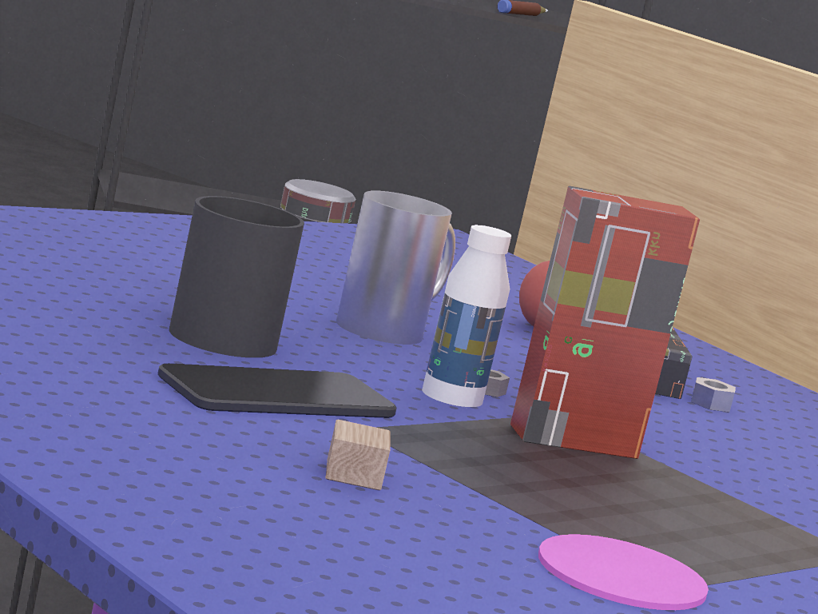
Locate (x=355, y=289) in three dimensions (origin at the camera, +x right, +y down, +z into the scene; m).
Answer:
(-0.043, -0.014, 1.778)

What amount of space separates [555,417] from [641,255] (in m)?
0.13

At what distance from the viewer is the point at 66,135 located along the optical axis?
5.87 m

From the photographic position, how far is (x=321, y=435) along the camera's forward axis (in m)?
1.50

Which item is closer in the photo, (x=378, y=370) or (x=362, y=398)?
(x=362, y=398)

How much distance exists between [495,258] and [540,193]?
2.371ft

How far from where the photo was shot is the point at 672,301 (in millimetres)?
1582

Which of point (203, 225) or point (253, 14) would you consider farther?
point (253, 14)

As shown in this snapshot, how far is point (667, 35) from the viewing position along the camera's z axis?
2.21 m

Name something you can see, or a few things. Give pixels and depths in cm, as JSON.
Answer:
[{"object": "phone", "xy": [275, 391], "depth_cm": 154.4}, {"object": "box", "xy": [604, 322], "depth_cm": 157.5}]

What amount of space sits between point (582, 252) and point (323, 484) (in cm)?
27.9

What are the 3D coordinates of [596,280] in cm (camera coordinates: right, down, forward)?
(13.1, -1.9, 156.5)

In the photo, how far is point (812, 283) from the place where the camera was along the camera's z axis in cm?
207.0

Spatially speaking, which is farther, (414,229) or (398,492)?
(414,229)

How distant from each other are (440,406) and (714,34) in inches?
133.01

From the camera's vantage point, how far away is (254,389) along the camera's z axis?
5.039ft

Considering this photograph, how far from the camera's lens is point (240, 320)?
1631mm

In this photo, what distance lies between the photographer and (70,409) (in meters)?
1.43
